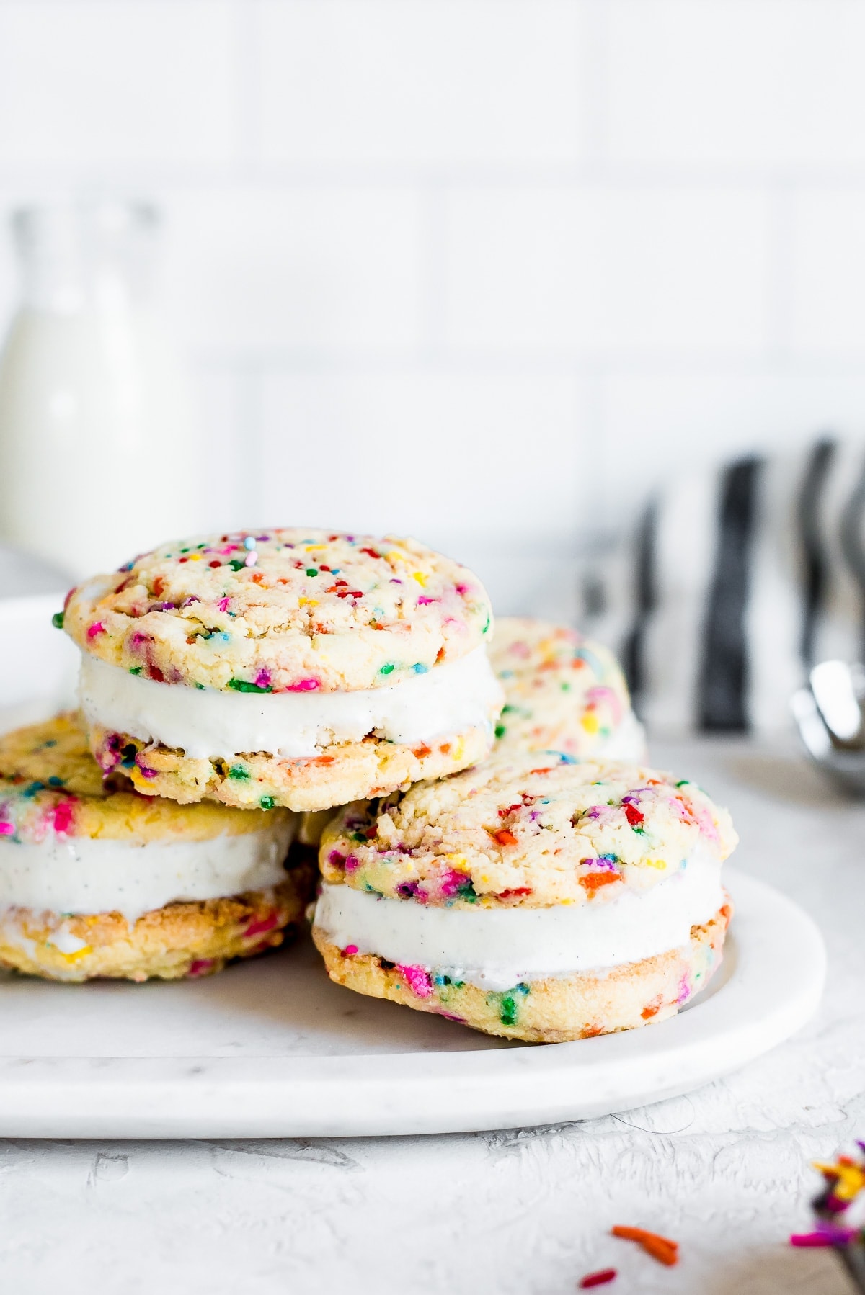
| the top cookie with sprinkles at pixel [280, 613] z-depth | 37.1 cm. |
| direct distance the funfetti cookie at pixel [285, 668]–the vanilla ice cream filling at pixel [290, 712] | 1.1 cm. |
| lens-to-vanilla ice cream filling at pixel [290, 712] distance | 37.0 cm. |
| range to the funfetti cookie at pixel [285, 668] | 36.3 cm. |
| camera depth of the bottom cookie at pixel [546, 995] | 35.6 cm. |
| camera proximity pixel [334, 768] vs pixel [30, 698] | Pixel [334, 768]. |
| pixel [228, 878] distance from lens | 39.8 cm. |
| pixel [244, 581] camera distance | 38.4 cm. |
